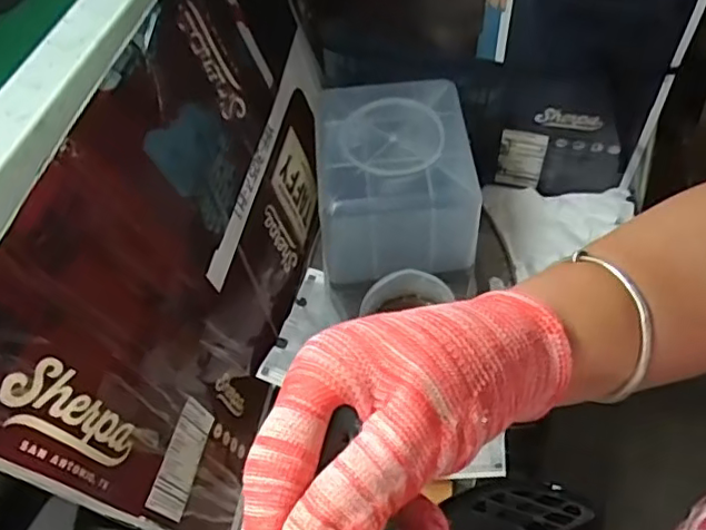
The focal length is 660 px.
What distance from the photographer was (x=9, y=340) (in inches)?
13.99

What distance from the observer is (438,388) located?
0.680 feet

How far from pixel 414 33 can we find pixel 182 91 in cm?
26.4

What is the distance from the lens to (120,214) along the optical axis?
0.423 m

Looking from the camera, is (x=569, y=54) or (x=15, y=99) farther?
(x=569, y=54)

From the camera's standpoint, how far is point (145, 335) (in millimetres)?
447

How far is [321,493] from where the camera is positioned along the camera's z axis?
19.2cm

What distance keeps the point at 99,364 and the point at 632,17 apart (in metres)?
0.486

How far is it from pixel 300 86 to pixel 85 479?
16.90 inches

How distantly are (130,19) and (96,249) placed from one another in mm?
157

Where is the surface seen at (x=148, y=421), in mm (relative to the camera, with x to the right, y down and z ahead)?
(-138, 105, 453)

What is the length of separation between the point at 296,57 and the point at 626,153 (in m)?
0.346

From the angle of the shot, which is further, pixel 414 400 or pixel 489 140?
pixel 489 140

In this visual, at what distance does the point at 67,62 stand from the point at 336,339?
0.308 m

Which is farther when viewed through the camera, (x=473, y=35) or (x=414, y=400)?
(x=473, y=35)

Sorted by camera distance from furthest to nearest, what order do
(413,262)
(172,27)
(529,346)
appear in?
(413,262) → (172,27) → (529,346)

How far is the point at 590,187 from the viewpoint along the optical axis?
683mm

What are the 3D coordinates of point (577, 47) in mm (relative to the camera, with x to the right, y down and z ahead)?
(193, -187, 556)

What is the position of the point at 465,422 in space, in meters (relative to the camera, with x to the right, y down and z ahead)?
(0.036, 0.050, 0.209)

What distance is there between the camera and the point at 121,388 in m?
0.427

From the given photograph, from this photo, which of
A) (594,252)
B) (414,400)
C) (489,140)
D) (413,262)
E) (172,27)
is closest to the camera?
(414,400)

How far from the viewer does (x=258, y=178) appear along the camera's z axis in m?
0.585

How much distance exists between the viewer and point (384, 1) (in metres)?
0.609
